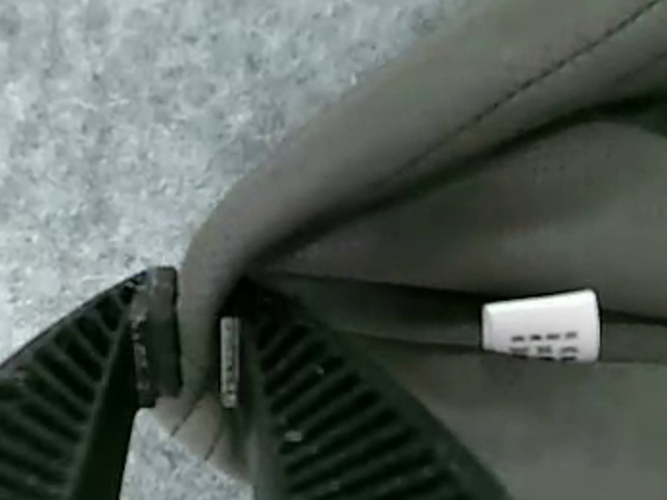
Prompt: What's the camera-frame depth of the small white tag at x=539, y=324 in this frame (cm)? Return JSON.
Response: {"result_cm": 13.5}

